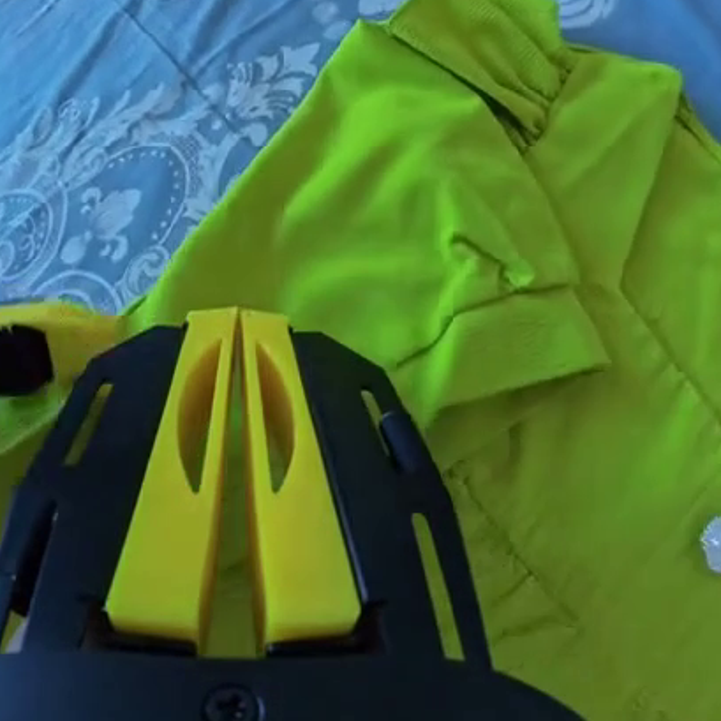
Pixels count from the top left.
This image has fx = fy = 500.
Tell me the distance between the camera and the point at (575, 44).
Roughly 41 centimeters
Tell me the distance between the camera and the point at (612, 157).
Roughly 34 centimeters
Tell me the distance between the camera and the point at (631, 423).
Roughly 30 centimeters
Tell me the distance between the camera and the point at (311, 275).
Roughly 34 centimeters
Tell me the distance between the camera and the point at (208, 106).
Roughly 45 centimeters
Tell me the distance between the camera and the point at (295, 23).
Roughly 48 centimeters
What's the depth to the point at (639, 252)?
Roughly 33 centimeters
